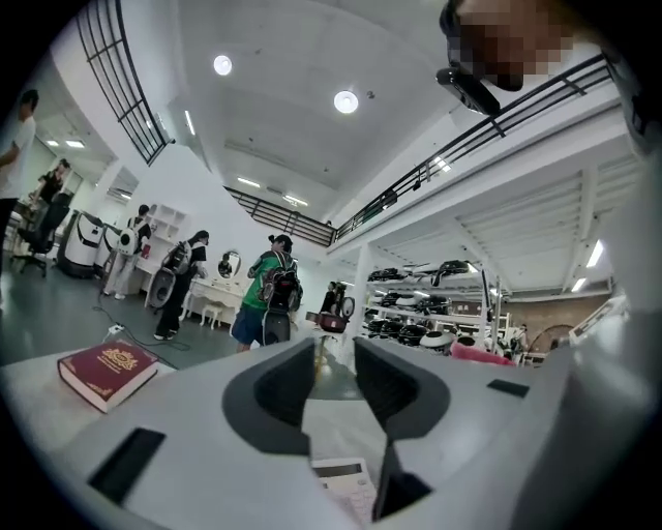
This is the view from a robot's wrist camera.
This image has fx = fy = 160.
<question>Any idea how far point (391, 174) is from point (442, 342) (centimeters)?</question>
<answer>426.2 centimeters.</answer>
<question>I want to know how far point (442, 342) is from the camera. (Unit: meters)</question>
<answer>1.301 meters.</answer>
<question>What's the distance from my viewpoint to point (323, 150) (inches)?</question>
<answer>180.5 inches.</answer>
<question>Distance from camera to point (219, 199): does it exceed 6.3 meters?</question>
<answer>No.</answer>
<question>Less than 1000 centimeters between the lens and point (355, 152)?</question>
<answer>Yes.</answer>
